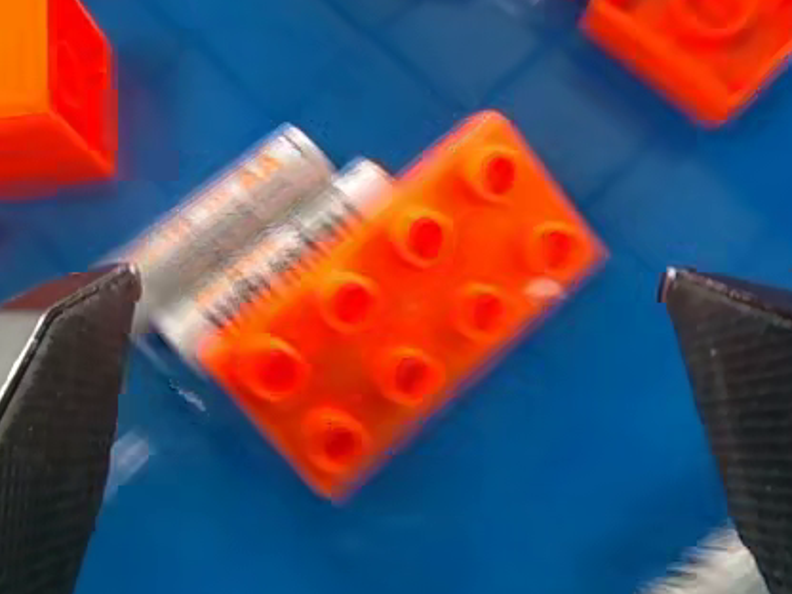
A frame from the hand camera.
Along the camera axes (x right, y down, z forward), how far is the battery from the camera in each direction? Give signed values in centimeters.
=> (1.2, -0.9, 12.5)
